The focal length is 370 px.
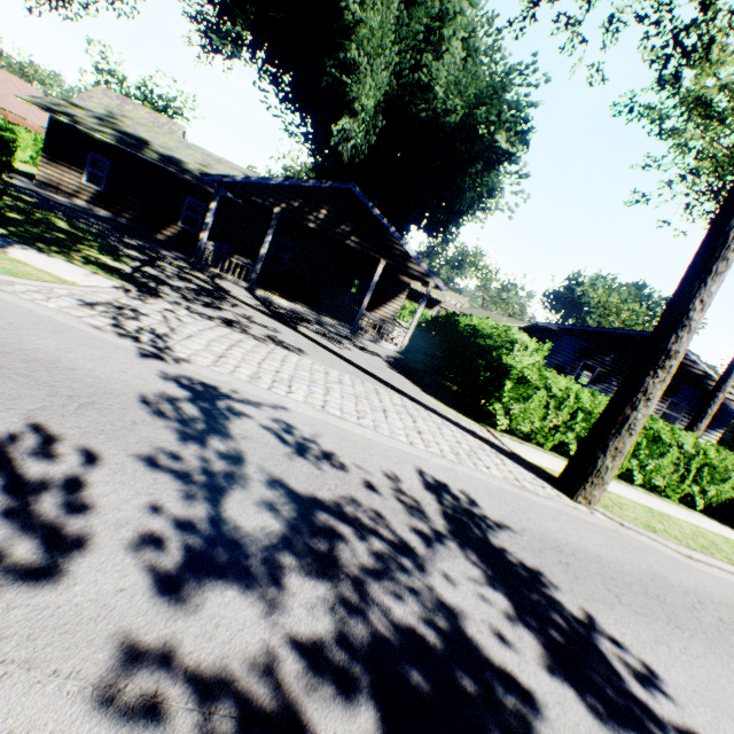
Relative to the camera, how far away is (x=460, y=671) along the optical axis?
2.87 meters

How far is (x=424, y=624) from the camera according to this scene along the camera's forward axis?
3146 mm

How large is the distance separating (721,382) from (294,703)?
929 inches

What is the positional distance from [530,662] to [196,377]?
212 inches

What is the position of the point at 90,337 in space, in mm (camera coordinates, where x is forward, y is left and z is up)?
(5488, 4142, 437)

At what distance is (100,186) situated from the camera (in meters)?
23.3

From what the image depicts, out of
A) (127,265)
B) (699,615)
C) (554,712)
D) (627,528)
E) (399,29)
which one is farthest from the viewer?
(399,29)

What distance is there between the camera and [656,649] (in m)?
4.20

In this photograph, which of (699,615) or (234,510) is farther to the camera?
(699,615)

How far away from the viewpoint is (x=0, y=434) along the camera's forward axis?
312 centimetres

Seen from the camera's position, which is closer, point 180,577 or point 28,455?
point 180,577

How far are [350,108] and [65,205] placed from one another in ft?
54.2

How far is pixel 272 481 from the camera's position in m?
4.11

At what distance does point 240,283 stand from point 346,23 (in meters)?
16.3

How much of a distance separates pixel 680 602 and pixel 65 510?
793 centimetres

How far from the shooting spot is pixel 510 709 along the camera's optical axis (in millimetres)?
2748

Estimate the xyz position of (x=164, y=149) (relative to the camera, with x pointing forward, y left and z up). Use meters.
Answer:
(19.94, 11.00, 11.81)

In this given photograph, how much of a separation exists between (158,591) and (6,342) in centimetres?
400

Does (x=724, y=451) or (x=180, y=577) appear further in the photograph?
(x=724, y=451)

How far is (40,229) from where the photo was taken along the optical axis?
10539mm

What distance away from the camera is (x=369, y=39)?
69.9 feet

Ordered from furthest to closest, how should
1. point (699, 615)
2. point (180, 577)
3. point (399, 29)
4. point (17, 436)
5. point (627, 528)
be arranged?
point (399, 29)
point (627, 528)
point (699, 615)
point (17, 436)
point (180, 577)

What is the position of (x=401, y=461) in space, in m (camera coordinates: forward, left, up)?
(6.05, -0.58, -1.56)
